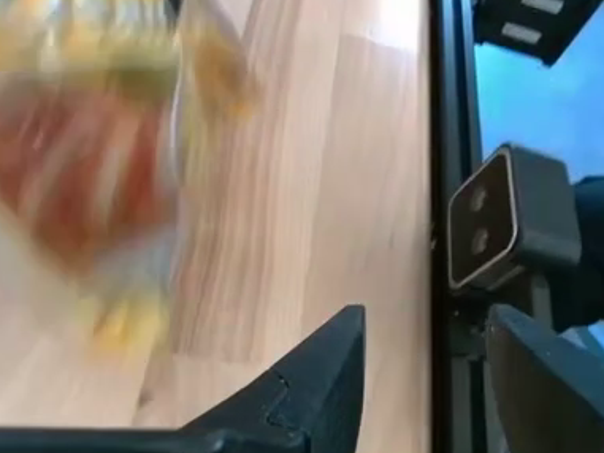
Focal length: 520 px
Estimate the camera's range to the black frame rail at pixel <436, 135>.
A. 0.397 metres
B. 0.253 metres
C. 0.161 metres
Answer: B
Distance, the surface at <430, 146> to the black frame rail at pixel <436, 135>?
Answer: 0.009 metres
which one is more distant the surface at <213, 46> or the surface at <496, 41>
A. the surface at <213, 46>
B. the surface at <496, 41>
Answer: B
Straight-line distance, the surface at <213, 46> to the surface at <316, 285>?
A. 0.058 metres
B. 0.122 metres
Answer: B
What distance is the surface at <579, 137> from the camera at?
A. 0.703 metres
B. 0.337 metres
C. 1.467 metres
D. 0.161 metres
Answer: C
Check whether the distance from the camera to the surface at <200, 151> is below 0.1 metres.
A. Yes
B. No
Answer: B
